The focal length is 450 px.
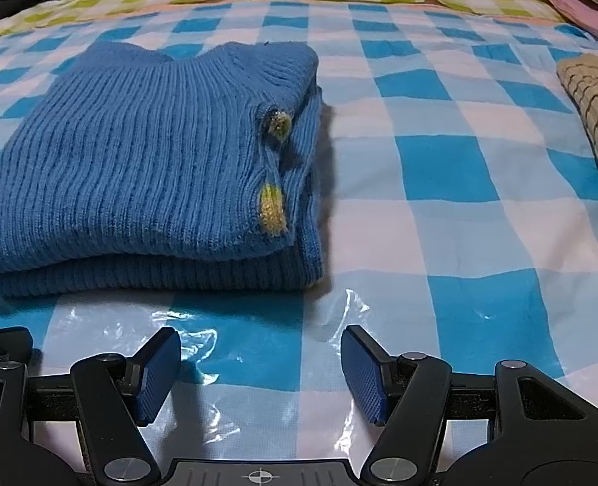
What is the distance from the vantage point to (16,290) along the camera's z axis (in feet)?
0.59

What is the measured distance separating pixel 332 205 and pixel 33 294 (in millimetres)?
154

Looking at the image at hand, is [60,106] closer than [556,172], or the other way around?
[60,106]

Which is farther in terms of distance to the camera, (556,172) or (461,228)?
(556,172)

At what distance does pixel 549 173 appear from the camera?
25.7 cm

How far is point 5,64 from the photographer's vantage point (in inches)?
18.45

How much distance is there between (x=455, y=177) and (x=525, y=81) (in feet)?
0.63

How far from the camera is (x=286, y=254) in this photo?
0.17 meters

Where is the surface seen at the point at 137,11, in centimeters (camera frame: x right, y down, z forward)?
(-24.8, -36.2, 61.2)

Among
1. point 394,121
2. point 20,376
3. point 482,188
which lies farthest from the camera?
point 394,121

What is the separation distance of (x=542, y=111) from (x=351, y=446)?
0.29 metres

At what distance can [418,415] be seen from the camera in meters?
0.07

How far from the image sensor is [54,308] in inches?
7.22

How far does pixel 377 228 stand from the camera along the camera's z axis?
0.22 m

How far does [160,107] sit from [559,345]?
0.704 ft

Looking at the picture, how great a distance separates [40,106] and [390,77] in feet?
0.87

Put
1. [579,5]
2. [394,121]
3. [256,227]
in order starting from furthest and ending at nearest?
1. [579,5]
2. [394,121]
3. [256,227]

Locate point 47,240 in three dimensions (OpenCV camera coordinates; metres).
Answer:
(-0.103, 0.000, 0.167)

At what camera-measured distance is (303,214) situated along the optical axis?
0.603ft

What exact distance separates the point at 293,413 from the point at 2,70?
0.54 metres

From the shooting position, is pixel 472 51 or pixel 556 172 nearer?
pixel 556 172

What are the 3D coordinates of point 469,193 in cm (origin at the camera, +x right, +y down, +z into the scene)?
(9.6, -2.7, 24.1)

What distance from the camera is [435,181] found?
0.25 m
